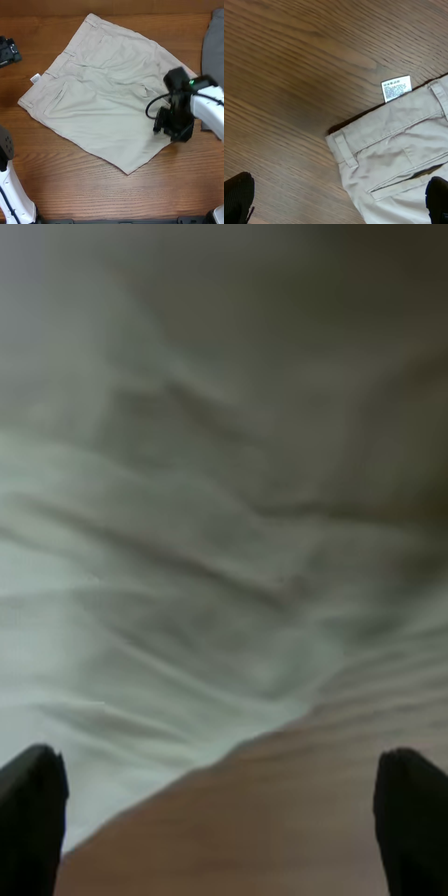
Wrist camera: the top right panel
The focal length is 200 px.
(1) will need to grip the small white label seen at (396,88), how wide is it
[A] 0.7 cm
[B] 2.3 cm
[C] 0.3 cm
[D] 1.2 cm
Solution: B
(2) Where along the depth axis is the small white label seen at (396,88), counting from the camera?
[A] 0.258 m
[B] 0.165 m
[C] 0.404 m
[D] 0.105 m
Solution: A
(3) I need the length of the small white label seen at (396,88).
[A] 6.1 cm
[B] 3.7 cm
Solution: B
